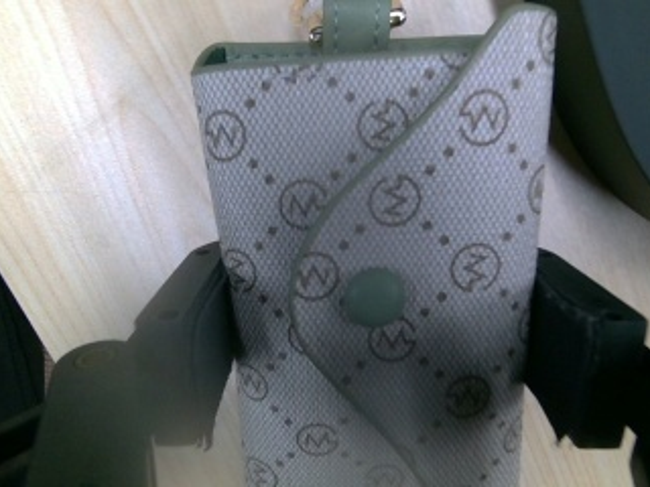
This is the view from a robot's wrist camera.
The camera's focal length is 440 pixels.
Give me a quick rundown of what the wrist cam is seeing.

A grey patterned pouch with green trim and a curved flap sits between two black gripper fingers. Under it is a pale wood-grain surface. Part of a dark object shows at the upper right.

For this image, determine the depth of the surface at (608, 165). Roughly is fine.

11 centimeters

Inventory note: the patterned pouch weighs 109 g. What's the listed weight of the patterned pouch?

The patterned pouch is listed at 109 g.

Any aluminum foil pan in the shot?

No, none in view.

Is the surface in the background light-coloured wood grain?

Yes, it has a pale wood-grain look.

